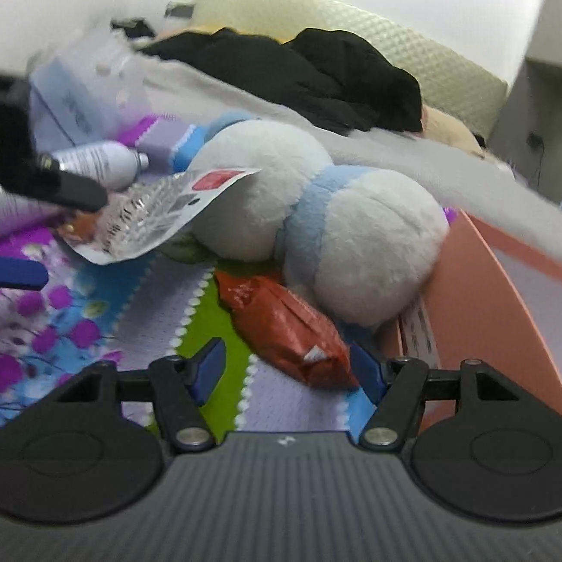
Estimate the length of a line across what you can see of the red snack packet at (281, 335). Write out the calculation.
Real span ≈ 4.7 cm
Endpoints: (265, 360), (305, 302)
Span in pixels = √((305 - 265)² + (360 - 302)²) = 70 px
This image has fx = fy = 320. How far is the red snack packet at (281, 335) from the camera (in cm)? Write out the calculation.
Distance = focal length × real span / span in pixels = 320 × 4.7 / 70 = 21.5 cm
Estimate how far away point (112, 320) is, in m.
0.191
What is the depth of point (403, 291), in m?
0.207
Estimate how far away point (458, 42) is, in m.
1.304
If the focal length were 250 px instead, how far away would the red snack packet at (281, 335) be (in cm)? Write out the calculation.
Distance = focal length × real span / span in pixels = 250 × 4.7 / 70 = 16.8 cm
